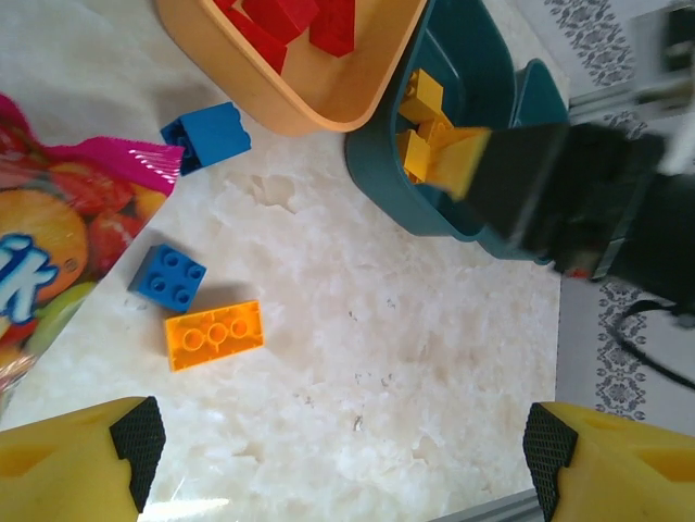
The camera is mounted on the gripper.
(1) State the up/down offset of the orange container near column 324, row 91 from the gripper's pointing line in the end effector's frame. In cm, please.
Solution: 4 centimetres up
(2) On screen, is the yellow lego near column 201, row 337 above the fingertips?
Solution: yes
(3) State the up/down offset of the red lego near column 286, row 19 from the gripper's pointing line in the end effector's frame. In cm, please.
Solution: 10 centimetres up
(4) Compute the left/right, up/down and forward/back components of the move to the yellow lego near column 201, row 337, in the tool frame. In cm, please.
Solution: 9 centimetres to the left, then 8 centimetres down, then 14 centimetres forward
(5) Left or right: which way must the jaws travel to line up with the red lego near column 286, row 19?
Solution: left
